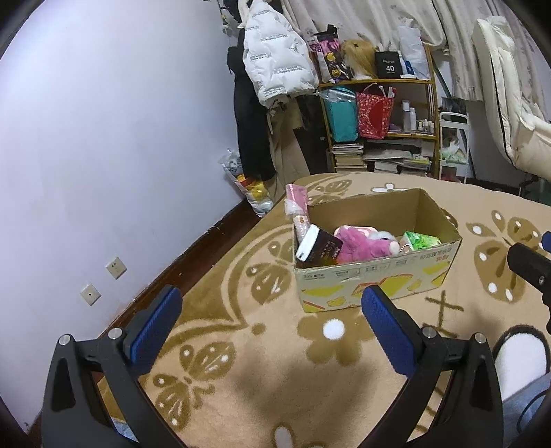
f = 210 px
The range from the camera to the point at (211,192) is 51.0 in.
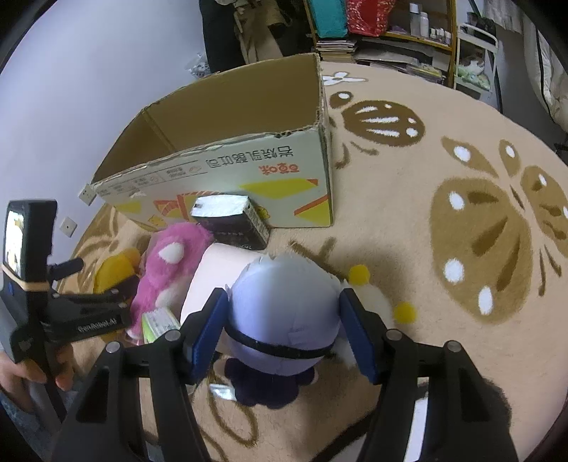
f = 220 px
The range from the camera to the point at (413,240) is 6.9 in.
